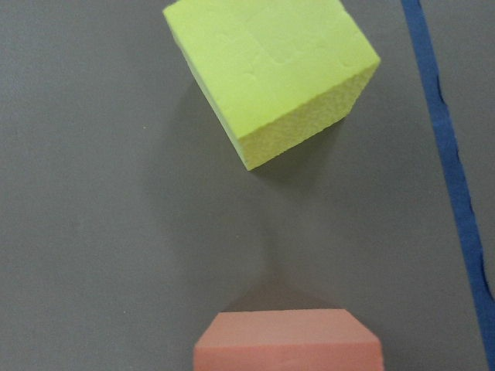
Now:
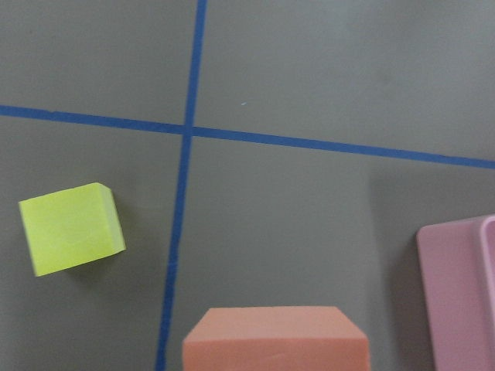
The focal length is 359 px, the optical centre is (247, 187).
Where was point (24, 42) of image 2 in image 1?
out of view
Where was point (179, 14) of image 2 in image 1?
out of view
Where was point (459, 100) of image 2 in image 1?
out of view
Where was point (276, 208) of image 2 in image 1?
out of view
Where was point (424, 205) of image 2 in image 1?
out of view
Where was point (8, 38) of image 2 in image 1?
out of view
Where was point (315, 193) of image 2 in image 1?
out of view
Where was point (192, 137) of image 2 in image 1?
out of view
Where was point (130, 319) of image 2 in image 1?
out of view
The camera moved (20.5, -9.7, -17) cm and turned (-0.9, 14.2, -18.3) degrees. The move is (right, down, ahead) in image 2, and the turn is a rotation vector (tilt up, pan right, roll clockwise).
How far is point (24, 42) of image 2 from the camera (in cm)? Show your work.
Same point in image 1: out of view, so can't triangulate
Depth ~ 36.7 cm
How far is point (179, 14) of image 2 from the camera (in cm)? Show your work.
Same point in image 1: out of view, so can't triangulate
Depth ~ 40.1 cm
